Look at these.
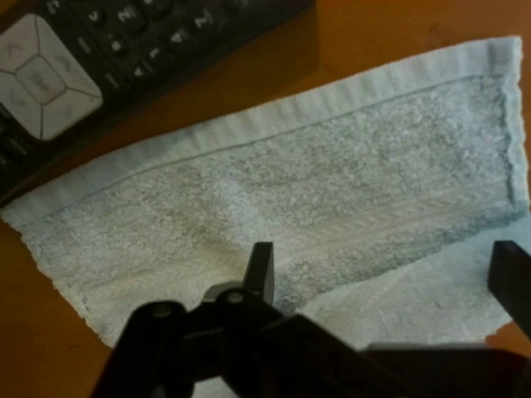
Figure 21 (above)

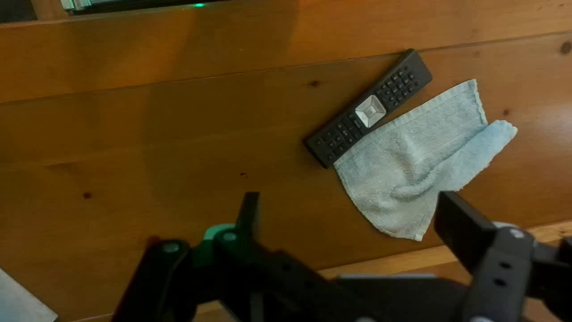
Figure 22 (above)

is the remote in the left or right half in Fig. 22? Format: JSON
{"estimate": "right"}
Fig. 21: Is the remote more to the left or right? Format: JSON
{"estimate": "left"}
